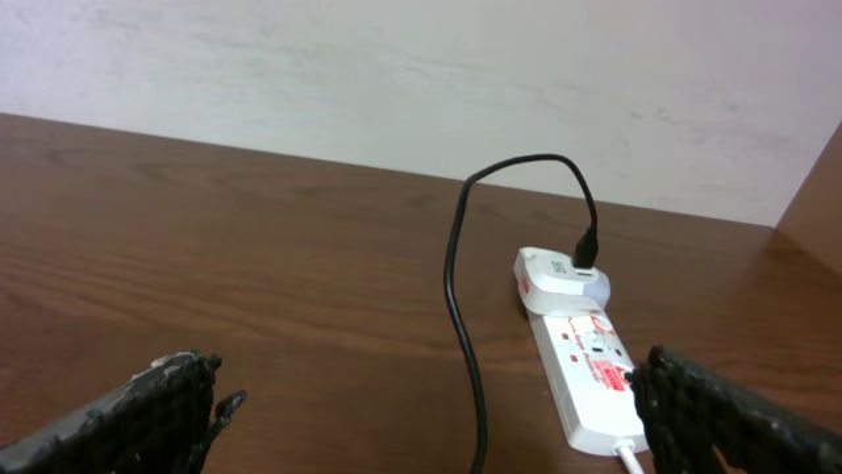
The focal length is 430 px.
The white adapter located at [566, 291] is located 10.5 inches from the end effector's fingertips.
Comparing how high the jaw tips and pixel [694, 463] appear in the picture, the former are higher.
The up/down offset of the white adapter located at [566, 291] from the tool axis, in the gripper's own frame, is 4.3 inches down.
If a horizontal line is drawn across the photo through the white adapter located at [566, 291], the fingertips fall below it.
